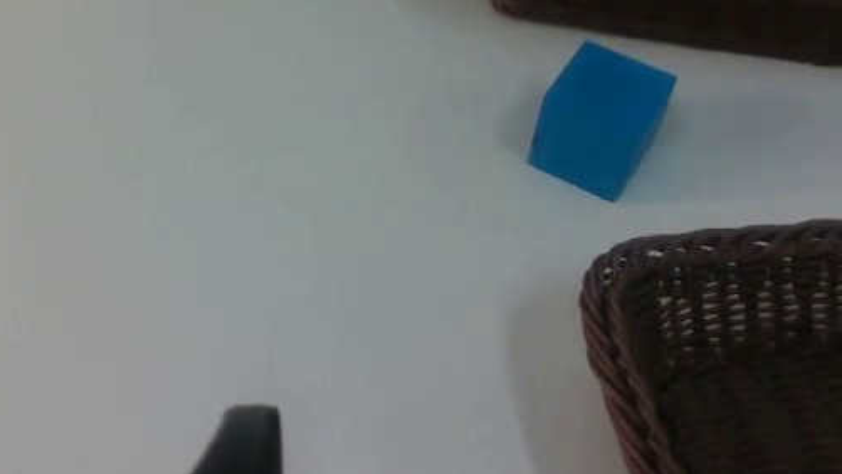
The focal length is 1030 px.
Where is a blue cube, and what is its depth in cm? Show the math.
Location: (604, 106)
Edges: (570, 181), (627, 57)
Span in pixels = √((627 - 570)² + (181 - 57)²) = 136 px
Real span ≈ 6.7 cm
Depth = focal length · real span / span in pixels = 1030 · 6.7 / 136 = 50.7 cm
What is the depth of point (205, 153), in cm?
53.9
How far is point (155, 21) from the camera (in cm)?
60.3
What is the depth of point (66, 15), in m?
0.61
